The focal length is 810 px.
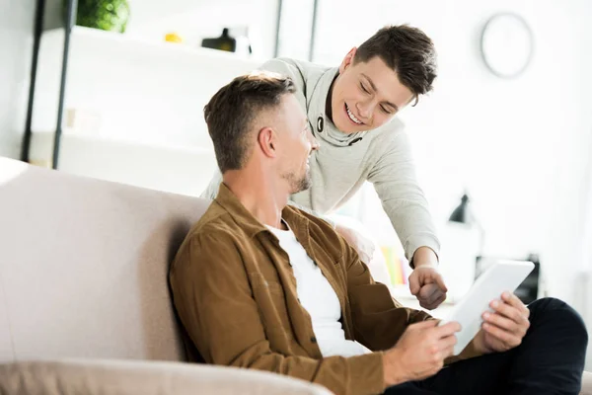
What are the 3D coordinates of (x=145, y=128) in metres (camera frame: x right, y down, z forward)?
(-0.75, -0.34, 4.05)

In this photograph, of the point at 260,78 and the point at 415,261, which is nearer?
the point at 260,78

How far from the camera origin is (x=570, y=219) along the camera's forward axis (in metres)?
5.00

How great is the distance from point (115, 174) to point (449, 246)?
2.00 meters

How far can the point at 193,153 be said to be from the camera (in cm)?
406

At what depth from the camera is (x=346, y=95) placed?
7.00ft

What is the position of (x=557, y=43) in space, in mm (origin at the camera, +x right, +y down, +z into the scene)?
(1629, -954, 5035)

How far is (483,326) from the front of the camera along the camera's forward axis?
1614 mm

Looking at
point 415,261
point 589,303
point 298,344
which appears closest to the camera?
point 298,344

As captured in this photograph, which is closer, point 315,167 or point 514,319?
point 514,319

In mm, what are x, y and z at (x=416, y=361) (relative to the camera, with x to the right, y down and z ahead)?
(210, 285, 1404)

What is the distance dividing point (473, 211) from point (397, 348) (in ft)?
11.6

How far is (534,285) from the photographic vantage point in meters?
4.62

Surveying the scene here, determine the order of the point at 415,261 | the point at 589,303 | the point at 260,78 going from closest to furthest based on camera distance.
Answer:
the point at 260,78 → the point at 415,261 → the point at 589,303

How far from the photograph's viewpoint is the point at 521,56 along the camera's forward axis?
4.99 m

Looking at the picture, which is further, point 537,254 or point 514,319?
point 537,254

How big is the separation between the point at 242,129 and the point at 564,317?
2.55 feet

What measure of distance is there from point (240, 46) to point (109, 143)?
0.82 meters

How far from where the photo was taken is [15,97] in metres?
3.68

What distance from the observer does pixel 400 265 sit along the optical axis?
14.3 feet

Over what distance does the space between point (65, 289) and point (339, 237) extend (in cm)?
81

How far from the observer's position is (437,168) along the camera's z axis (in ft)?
15.9

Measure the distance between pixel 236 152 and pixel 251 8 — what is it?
2722 mm
